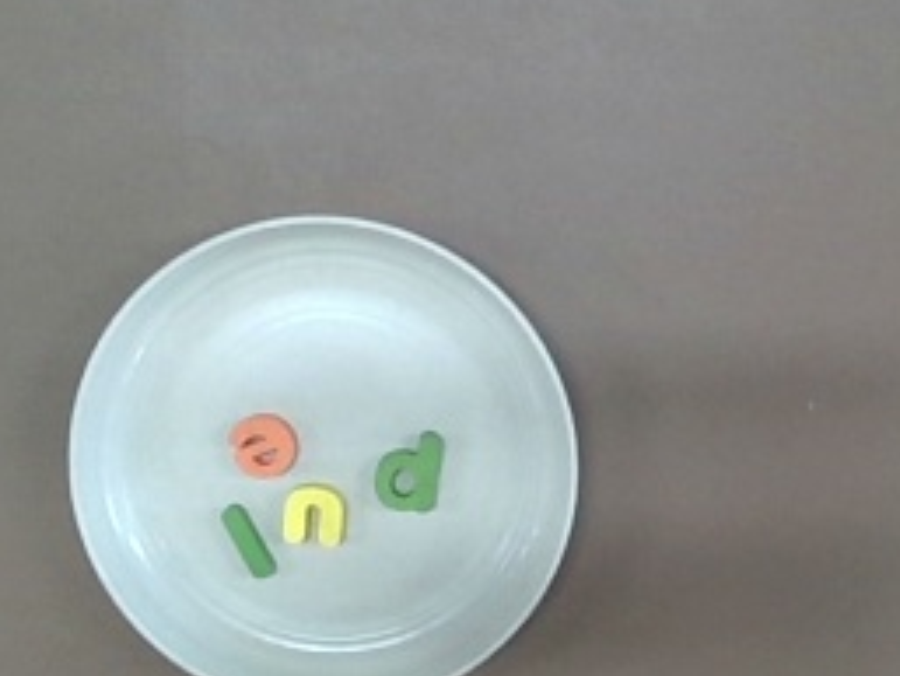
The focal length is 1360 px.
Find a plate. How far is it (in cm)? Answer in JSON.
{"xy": [323, 432], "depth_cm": 54.5}
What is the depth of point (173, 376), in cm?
53.9
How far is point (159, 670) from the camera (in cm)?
56.6
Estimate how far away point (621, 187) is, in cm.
53.7
